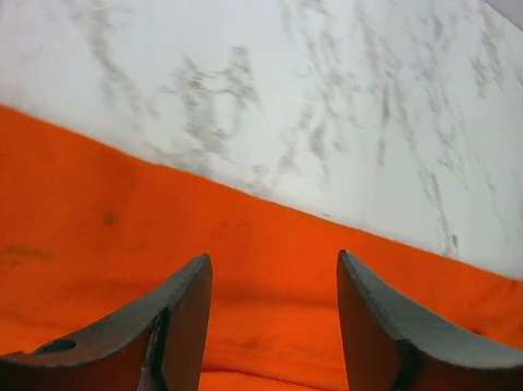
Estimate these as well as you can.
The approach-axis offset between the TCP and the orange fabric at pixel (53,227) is 7cm.
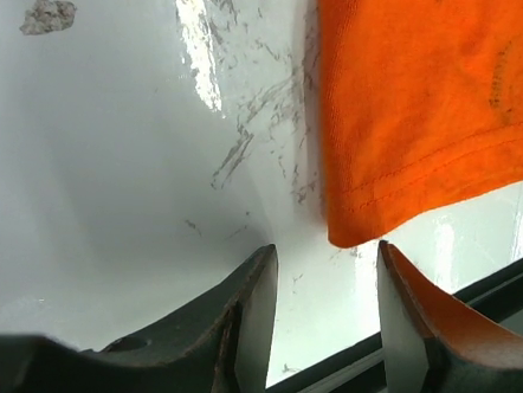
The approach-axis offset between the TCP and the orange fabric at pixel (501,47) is 6cm.
